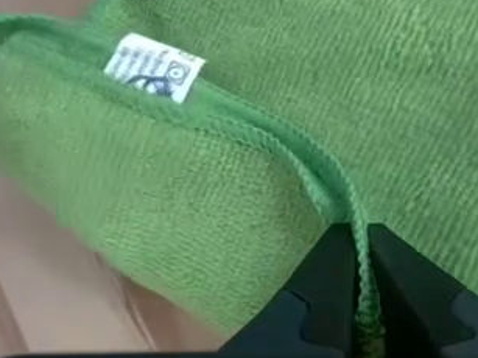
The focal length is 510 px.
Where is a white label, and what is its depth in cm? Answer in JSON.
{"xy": [153, 63], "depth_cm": 14.7}
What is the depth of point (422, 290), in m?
0.073
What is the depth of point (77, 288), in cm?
16.2
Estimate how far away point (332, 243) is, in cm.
9.4
